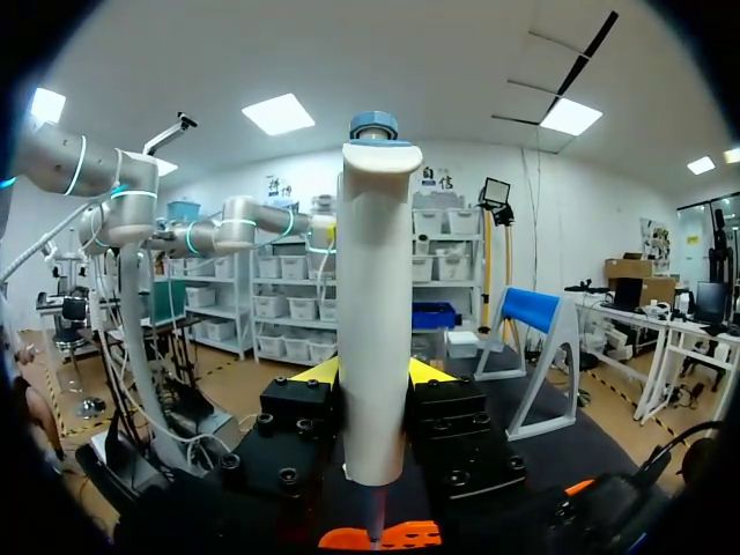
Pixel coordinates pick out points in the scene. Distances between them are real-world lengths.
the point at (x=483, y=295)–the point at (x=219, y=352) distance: 3.13m.
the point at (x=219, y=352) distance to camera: 2.56m.
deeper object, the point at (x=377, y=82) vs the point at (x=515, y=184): The point at (x=515, y=184).
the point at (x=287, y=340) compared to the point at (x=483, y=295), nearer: The point at (x=483, y=295).
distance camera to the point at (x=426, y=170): 2.64m.
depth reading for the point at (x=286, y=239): 2.37m.
